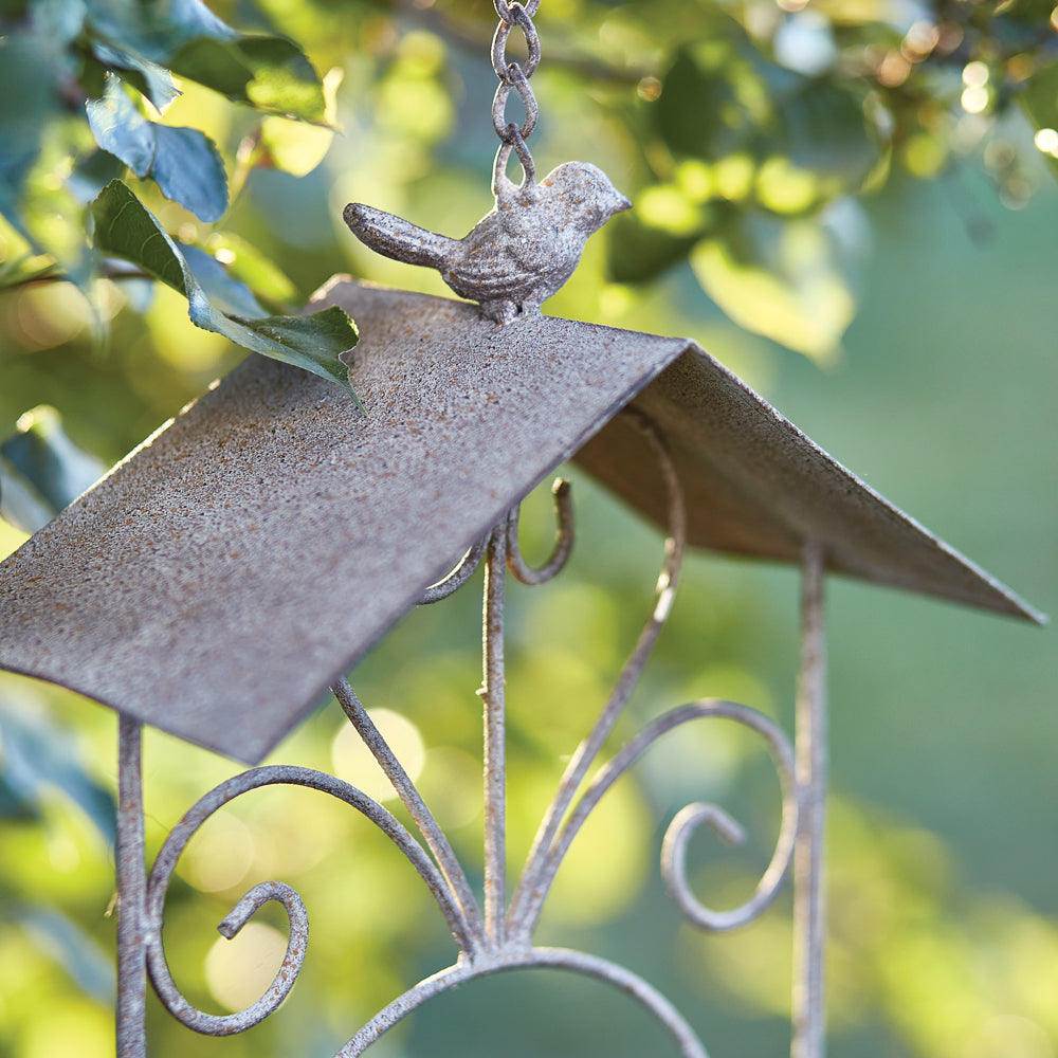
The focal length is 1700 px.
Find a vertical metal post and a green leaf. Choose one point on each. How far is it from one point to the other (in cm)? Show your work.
Vertical metal post: at (494, 740), depth ≈ 38.8 cm
Green leaf: at (249, 332), depth ≈ 35.6 cm
Gap across the image ≈ 10.3 cm
Depth gap = 38.8 - 35.6 = 3.2 cm
Distance = √(gap across the image² + depth gap²) = √(10.3² + 3.2²) = 10.8 cm
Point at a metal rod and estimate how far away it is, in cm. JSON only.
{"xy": [620, 692], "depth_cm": 42.1}
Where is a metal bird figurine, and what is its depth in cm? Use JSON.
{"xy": [505, 238], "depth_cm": 37.5}
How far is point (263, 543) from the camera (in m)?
0.337
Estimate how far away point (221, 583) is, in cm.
33.2
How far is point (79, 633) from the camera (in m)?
0.333
